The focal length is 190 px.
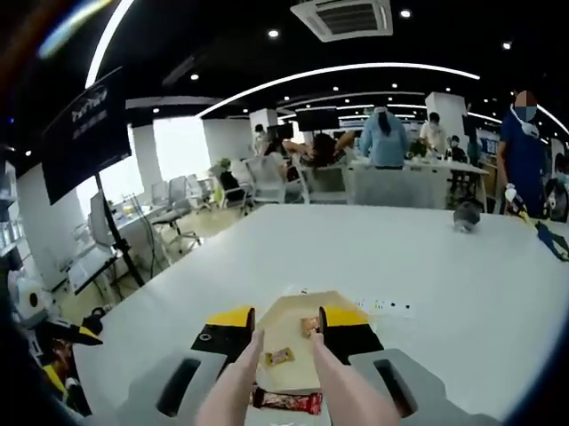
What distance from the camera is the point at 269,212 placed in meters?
0.950

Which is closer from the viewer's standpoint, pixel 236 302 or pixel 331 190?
pixel 236 302

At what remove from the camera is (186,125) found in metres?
4.342

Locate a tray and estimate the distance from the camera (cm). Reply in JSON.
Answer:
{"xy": [300, 364], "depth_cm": 23.3}

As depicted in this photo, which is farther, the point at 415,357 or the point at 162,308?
the point at 162,308

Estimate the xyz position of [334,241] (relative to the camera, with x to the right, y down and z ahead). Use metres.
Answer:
(0.150, 0.070, 0.591)

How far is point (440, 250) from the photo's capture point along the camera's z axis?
417 mm

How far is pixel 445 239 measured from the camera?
45.9 cm

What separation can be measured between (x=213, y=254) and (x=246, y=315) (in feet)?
1.955

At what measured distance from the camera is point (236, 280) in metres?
0.471

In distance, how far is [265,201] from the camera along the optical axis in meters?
2.117

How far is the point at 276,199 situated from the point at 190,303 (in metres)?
1.697

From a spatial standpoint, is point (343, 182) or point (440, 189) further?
point (440, 189)

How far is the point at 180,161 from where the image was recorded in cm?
434.6

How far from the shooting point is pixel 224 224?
121.08 inches

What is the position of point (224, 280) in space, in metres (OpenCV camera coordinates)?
(-0.175, 0.165, 0.479)

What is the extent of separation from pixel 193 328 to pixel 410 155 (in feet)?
10.453

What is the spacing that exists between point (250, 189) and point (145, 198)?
3202 millimetres
